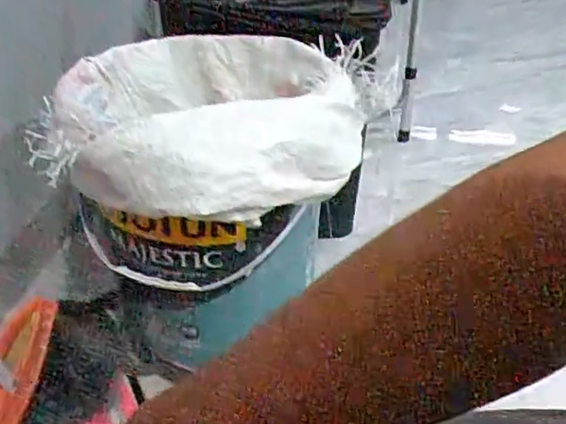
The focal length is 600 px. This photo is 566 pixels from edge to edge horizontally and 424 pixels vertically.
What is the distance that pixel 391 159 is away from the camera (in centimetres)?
127.6

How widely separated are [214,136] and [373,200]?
698mm

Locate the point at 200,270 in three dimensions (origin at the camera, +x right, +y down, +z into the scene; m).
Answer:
(-0.090, 0.063, 0.651)

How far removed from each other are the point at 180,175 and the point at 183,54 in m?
0.305

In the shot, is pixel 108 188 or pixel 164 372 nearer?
pixel 108 188

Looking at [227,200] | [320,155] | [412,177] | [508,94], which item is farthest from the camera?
[508,94]

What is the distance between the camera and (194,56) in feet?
2.595

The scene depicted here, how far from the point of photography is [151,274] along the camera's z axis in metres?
0.662

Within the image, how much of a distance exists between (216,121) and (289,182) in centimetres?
9.0

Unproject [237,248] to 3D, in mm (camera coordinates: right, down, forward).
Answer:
(-49, 39, 646)

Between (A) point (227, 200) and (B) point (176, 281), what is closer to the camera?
(A) point (227, 200)

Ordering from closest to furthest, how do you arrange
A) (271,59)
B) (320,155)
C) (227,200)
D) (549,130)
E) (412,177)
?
(227,200), (320,155), (271,59), (412,177), (549,130)

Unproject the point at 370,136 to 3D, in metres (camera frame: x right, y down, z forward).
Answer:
(0.188, -0.163, 1.297)

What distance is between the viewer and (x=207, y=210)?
55.4 centimetres

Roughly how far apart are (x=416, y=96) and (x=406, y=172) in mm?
254

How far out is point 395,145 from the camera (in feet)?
4.265

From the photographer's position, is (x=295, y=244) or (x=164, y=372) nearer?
(x=164, y=372)

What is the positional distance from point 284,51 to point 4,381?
1.639ft

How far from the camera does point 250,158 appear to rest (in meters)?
0.558

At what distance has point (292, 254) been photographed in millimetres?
1022

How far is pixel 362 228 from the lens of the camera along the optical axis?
1.151m

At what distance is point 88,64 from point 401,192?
0.700m

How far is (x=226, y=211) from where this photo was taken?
1.842ft
